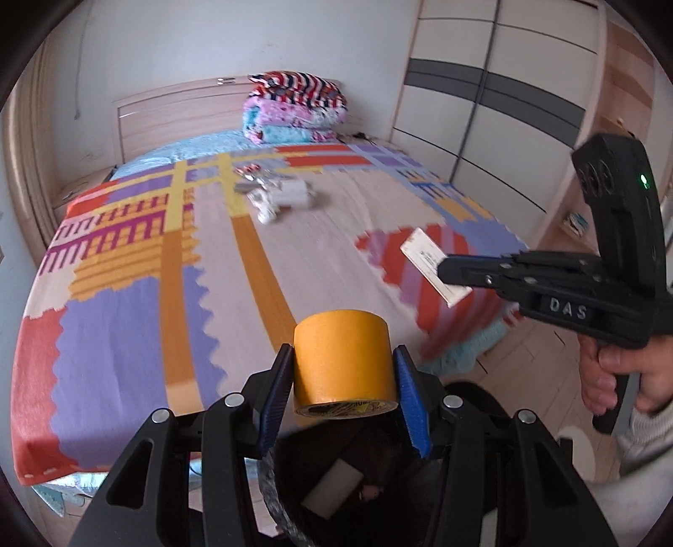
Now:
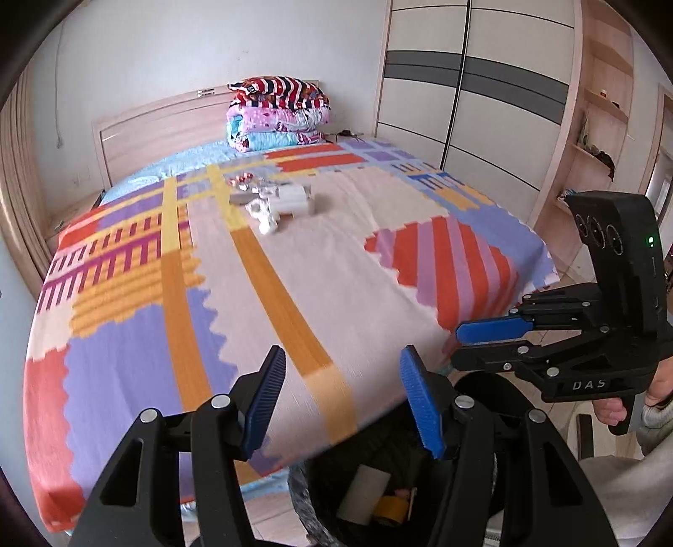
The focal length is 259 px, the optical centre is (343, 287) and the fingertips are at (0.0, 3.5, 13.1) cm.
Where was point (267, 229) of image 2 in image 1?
[265, 219]
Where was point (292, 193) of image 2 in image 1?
[294, 187]
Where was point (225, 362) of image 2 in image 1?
[208, 335]
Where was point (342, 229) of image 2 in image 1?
[337, 226]
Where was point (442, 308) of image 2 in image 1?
[423, 310]
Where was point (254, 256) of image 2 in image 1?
[250, 242]
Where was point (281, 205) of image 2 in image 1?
[281, 198]
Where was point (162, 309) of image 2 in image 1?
[158, 282]
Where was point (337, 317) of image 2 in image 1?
[319, 307]
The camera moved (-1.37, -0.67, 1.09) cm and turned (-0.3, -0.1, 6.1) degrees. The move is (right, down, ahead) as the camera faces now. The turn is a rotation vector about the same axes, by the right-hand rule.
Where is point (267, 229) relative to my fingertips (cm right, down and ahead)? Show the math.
Same point in image 1: (265, 219)
Lens distortion: small
Corrected for the turn = (265, 219) rotated by (0.3, 0.1, -6.1) degrees = (259, 226)
Shift in x = 259 - 267 = -8 px, too small to triangulate
Estimated depth: about 27.7 cm
Right of the camera: about -8.6 cm
Down from the camera: about -6.5 cm
Offset = (right, down, depth) - fingertips = (-8.6, -6.5, 27.7) - (0.0, 3.5, 13.1) = (-8.6, -10.0, 14.6) cm
Is that point where the fingertips would close? no
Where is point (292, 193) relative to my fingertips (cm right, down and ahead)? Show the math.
Same point in image 1: (294, 187)
Lens distortion: small
Corrected for the turn = (294, 187) rotated by (0.3, 0.1, -6.1) degrees = (284, 191)
Shift in x = 284 - 292 = -8 px, too small to triangulate
Estimated depth: about 30.3 cm
Right of the camera: about -6.4 cm
Down from the camera: about -11.8 cm
Offset = (right, down, depth) - fingertips = (-6.4, -11.8, 30.3) - (0.0, 3.5, 13.1) = (-6.4, -15.3, 17.2) cm
Is that point where the fingertips would close? no
